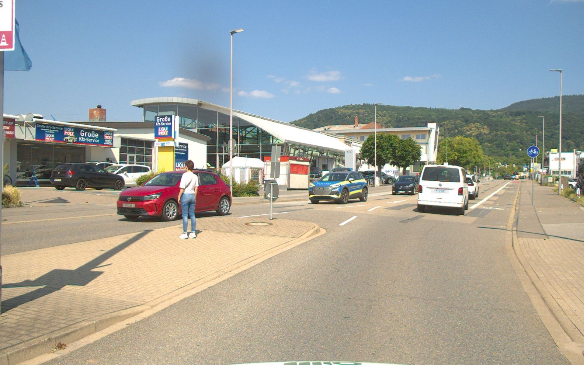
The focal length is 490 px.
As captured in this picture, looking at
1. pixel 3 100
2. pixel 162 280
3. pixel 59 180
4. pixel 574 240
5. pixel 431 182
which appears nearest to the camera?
pixel 3 100

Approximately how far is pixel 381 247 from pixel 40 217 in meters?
9.99

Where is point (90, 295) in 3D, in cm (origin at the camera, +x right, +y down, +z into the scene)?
(-255, 137, 606)

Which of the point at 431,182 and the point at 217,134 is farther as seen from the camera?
the point at 217,134

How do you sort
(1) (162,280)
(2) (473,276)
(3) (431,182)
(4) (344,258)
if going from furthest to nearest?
(3) (431,182)
(4) (344,258)
(2) (473,276)
(1) (162,280)

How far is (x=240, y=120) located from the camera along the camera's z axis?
57552 millimetres

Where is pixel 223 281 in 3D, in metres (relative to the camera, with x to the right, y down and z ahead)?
(-1.06, 1.40, 7.09)

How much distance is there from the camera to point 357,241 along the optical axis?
11.0 metres

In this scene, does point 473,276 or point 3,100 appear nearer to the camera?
point 3,100

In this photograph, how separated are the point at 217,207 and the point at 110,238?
542cm

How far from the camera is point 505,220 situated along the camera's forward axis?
18.4 metres

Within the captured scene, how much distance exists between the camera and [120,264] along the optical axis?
8064 millimetres

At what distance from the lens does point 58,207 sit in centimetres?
1706

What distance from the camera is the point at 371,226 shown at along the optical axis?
14316 mm

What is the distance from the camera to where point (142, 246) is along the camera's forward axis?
382 inches

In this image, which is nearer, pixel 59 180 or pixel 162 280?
pixel 162 280

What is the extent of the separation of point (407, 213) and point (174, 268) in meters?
13.3

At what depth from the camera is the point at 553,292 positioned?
6.75m

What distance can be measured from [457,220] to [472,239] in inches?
206

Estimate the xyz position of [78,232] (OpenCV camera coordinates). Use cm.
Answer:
(-515, 119, 1160)

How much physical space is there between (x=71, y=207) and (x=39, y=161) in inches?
1056

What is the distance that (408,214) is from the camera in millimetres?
18939

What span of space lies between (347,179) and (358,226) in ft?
35.9
